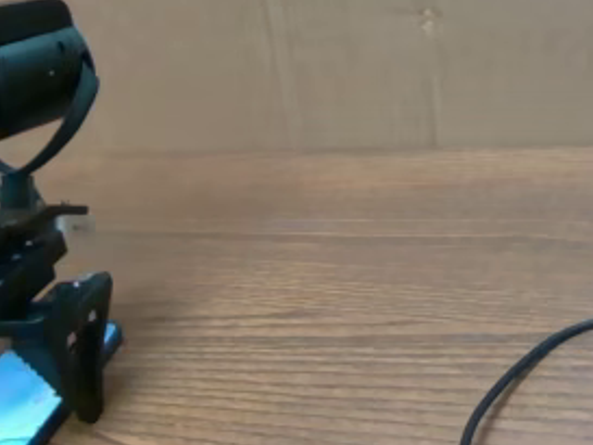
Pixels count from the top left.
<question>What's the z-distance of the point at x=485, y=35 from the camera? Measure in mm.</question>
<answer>579 mm.</answer>
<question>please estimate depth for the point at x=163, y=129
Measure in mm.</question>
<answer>752 mm.</answer>
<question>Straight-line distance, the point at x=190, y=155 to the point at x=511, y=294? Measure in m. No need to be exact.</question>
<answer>0.42 m.</answer>
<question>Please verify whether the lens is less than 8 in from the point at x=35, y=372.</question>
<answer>Nope.</answer>
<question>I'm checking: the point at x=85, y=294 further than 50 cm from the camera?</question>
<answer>Nope.</answer>
